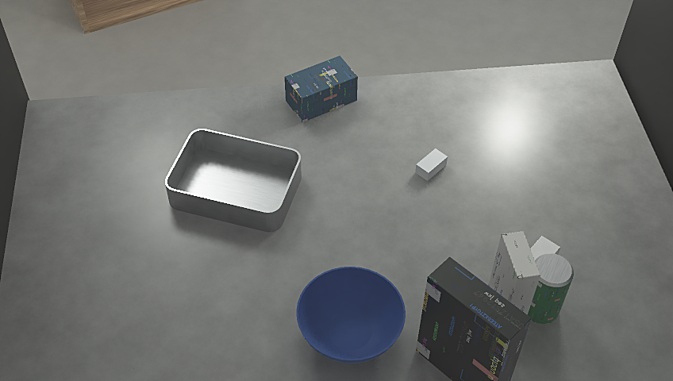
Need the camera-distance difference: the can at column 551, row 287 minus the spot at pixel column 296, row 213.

About -0.8 ft

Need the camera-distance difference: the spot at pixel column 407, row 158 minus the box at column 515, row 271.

About 1.3 ft

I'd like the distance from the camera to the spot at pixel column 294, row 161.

About 5.6 ft

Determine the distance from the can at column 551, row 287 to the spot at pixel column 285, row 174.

About 1.8 ft

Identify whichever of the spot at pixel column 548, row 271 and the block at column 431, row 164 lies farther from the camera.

The block at column 431, row 164

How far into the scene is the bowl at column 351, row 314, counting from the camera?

About 5.0 ft

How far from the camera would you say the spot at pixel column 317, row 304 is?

About 4.9 ft

